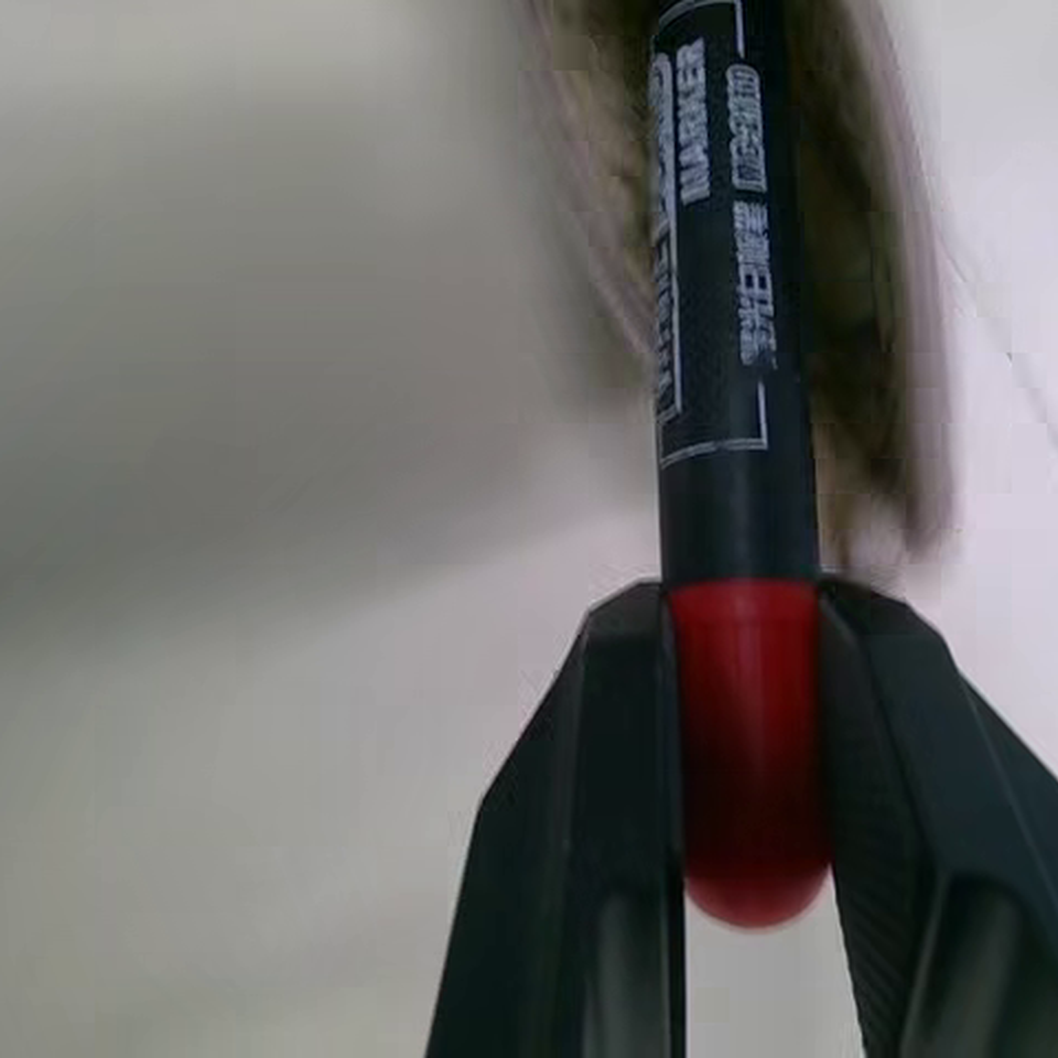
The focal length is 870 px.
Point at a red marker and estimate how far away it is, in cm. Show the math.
Pixel: (728, 329)
Edge pixels: (657, 466), (815, 459)
Size in the image = sqrt((815 - 657)**2 + (466 - 459)**2) = 158 px
True size ~ 1.8 cm
Depth = focal length * true size / size in the image = 870 * 1.8 / 158 = 9.9 cm
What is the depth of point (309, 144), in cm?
15.1
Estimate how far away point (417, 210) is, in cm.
15.8
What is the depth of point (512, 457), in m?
0.158
